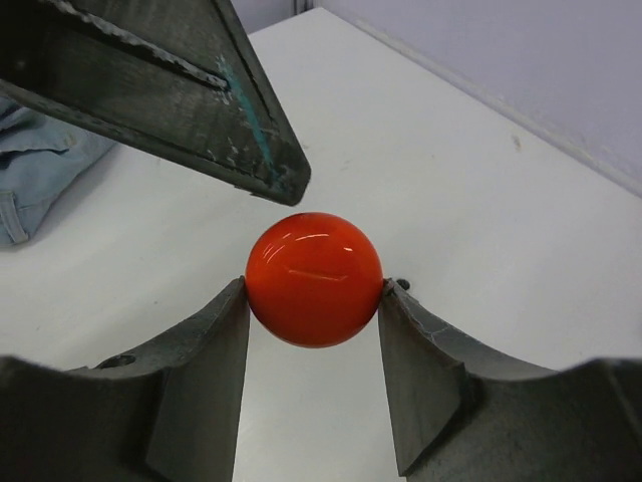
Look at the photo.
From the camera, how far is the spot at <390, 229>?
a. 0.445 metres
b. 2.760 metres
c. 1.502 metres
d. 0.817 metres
a.
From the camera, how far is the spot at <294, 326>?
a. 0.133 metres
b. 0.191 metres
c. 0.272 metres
a.
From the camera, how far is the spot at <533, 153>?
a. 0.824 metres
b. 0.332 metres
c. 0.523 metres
c.
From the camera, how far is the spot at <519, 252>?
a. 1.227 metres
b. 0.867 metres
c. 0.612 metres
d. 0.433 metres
d.
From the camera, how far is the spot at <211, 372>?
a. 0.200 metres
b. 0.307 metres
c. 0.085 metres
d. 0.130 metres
c.
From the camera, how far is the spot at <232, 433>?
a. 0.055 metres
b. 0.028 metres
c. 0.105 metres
c.
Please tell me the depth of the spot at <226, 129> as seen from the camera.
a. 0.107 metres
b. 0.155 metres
a.
